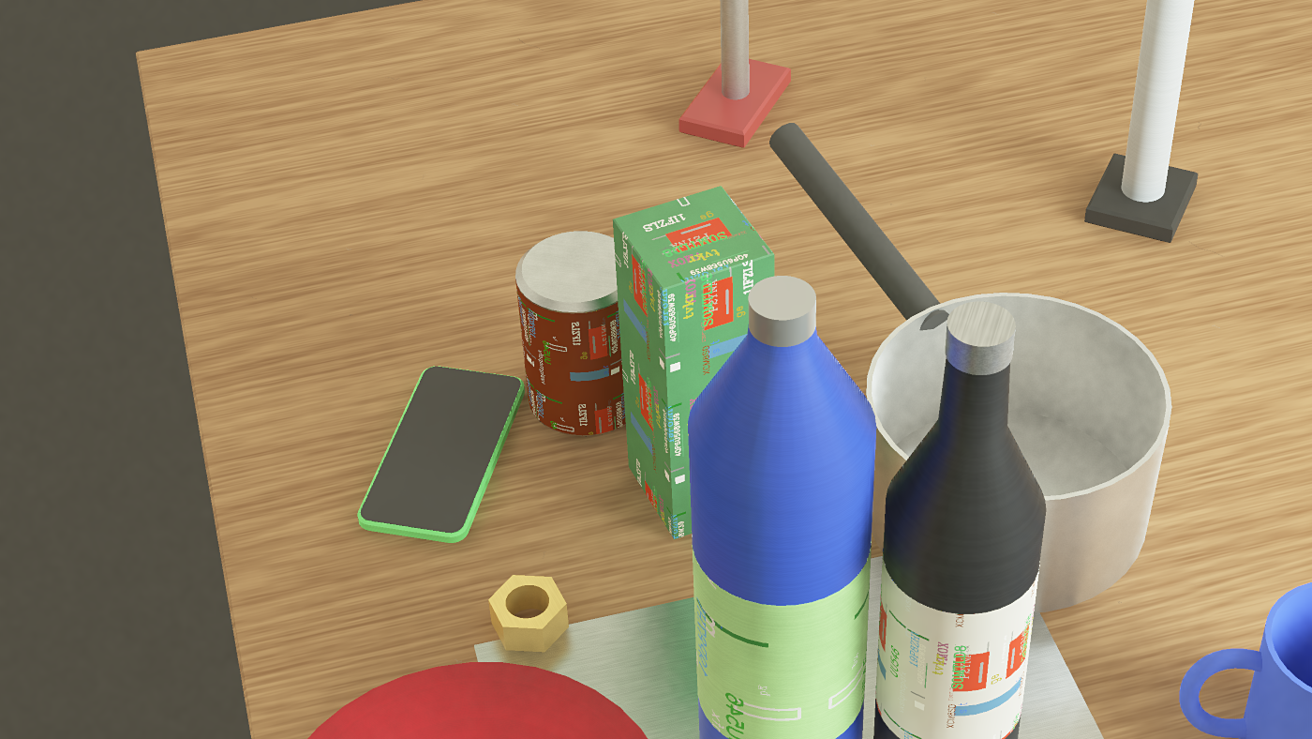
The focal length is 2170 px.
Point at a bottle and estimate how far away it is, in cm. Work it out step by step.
Position in the image: (782, 530)
Opposite edges: (691, 507), (872, 507)
Span in pixels = 872 - 691 = 181 px
True span ≈ 8.6 cm
Depth = focal length * true span / span in pixels = 2170 * 8.6 / 181 = 103.1 cm
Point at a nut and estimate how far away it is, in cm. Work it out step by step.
Position in the image: (526, 598)
Opposite edges: (490, 613), (567, 613)
Span in pixels = 567 - 490 = 77 px
True span ≈ 4.3 cm
Depth = focal length * true span / span in pixels = 2170 * 4.3 / 77 = 121.2 cm
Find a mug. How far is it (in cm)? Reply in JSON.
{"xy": [1273, 683], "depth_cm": 107.9}
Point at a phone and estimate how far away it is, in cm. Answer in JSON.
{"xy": [441, 455], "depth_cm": 132.3}
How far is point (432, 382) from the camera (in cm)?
137.1
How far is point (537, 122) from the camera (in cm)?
158.3
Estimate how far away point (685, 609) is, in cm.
123.6
